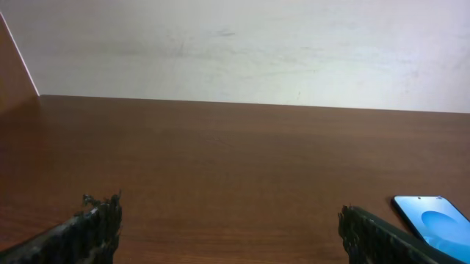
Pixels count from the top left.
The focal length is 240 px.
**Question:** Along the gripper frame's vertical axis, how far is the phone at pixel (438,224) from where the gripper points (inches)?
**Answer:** 6.4 inches down

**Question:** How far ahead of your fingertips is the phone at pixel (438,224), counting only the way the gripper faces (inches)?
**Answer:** 5.7 inches

